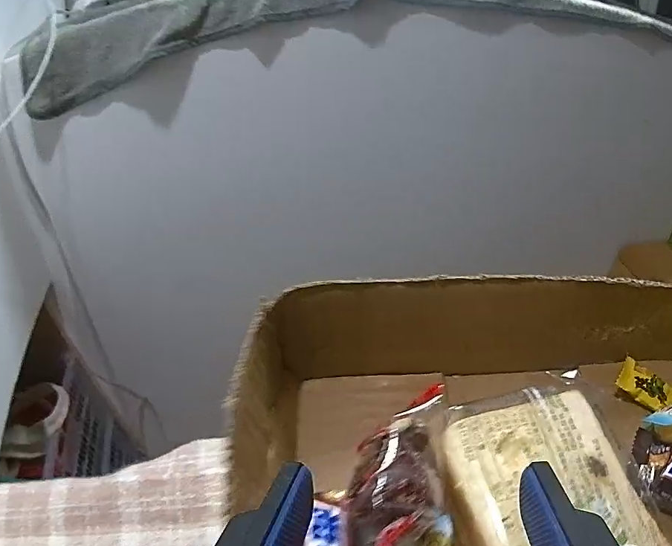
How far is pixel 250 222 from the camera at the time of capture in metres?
0.603

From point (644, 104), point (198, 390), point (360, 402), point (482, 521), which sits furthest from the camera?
point (198, 390)

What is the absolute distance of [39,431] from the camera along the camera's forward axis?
520 mm

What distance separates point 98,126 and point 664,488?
614 millimetres

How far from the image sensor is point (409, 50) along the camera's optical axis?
0.498 meters

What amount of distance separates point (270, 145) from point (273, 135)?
13 millimetres

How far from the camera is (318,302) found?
8.50 inches

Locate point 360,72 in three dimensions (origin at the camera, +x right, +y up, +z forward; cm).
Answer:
(2.0, 23.8, 50.7)

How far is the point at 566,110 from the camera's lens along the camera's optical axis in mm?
568

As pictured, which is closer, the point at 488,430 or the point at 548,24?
the point at 488,430

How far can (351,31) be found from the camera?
18.73 inches

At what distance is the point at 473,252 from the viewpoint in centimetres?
70.1

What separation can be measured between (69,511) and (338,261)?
0.518 meters

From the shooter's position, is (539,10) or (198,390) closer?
(539,10)

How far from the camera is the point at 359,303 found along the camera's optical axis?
217 mm

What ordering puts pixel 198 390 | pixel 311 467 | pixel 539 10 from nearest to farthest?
pixel 311 467, pixel 539 10, pixel 198 390

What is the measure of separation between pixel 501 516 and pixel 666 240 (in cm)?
88.7

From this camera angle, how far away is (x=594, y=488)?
14.8cm

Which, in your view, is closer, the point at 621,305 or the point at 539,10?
the point at 621,305

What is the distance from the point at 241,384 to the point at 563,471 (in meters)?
0.134

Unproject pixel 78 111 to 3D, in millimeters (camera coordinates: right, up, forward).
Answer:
(-311, 202, 461)

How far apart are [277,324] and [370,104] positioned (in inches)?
15.70

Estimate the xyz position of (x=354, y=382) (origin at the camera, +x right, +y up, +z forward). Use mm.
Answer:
(9, -58, 239)
